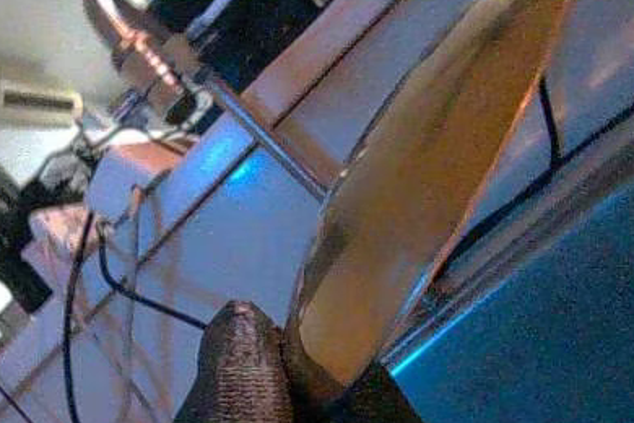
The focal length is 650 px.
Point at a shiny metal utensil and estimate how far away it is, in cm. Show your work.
Pixel: (399, 205)
Opposite edges: (385, 105), (493, 168)
Size in pixels = sqrt((493 - 385)**2 + (168 - 105)**2) = 125 px
Real size ~ 1.4 cm
Depth = focal length * real size / size in pixels = 650 * 1.4 / 125 = 7.3 cm
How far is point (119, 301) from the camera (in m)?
0.601
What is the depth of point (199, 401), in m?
0.070
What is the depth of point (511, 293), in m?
0.458
